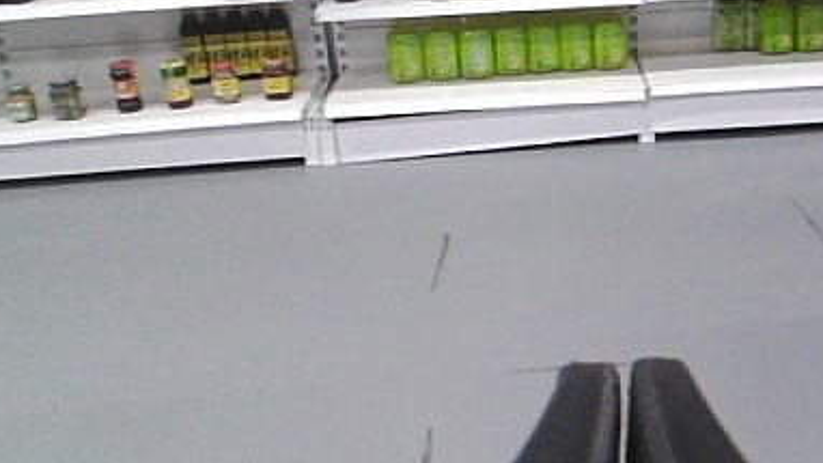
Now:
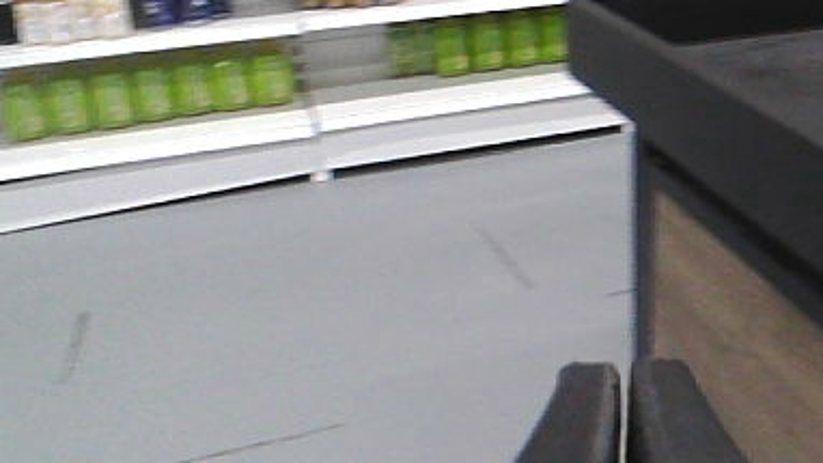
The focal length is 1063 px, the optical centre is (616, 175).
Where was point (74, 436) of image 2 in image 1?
[439, 336]
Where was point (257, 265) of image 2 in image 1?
[589, 212]
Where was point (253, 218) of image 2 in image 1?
[585, 170]
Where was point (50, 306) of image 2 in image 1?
[418, 227]
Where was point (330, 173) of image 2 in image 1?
[655, 136]
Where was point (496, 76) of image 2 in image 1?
[817, 57]
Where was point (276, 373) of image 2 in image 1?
[606, 308]
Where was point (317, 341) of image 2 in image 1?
[642, 285]
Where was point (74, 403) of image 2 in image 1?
[439, 310]
